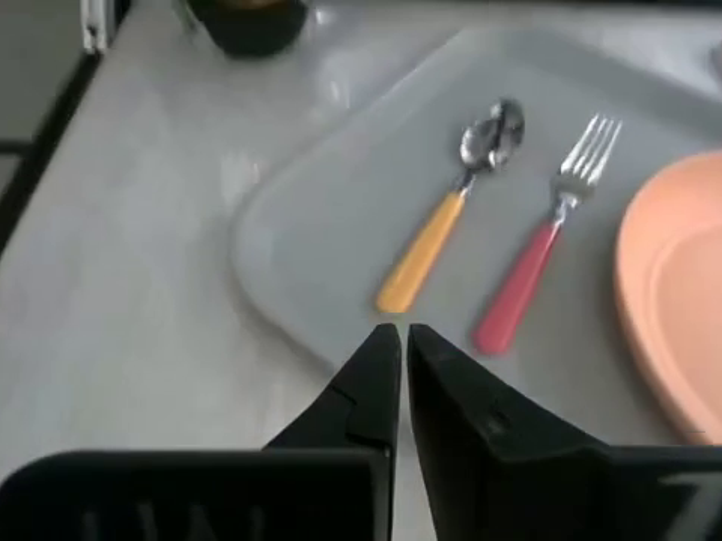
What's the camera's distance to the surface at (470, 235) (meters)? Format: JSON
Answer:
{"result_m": 0.308}
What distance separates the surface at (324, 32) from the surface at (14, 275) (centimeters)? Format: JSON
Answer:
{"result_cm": 31.3}
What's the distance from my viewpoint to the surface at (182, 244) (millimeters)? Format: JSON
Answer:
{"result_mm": 302}
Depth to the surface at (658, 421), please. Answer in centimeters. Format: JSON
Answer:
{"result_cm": 24.4}
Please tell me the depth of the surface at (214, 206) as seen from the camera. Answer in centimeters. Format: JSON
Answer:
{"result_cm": 32.0}
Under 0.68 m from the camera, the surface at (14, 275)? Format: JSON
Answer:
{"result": true}
